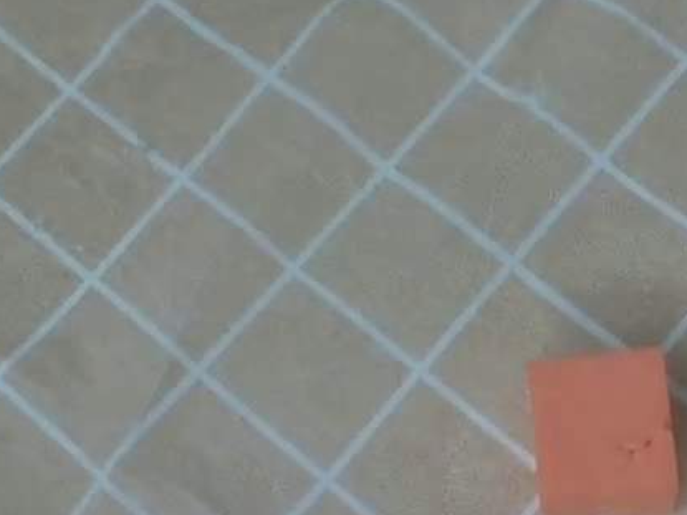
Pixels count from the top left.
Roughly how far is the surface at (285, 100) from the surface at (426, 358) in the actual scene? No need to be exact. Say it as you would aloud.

Nine centimetres

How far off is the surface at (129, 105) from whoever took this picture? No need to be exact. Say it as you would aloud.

Forty-six centimetres

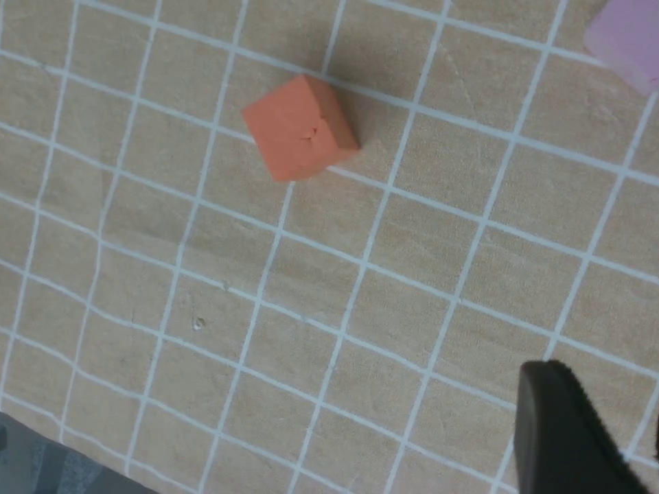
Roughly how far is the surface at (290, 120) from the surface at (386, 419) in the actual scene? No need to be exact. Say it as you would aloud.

Sixteen centimetres

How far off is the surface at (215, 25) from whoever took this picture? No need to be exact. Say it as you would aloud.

Thirty-two centimetres

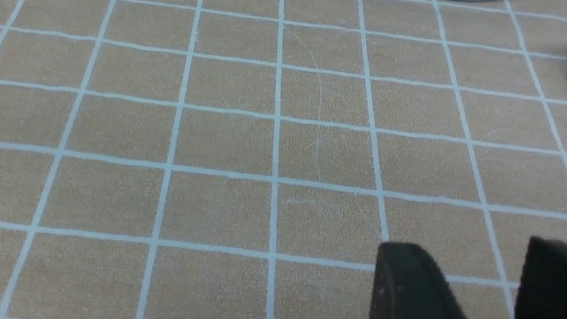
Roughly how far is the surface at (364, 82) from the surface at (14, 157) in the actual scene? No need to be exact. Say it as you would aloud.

Eighteen centimetres

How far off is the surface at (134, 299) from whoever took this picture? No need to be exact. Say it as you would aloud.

Twenty-three centimetres

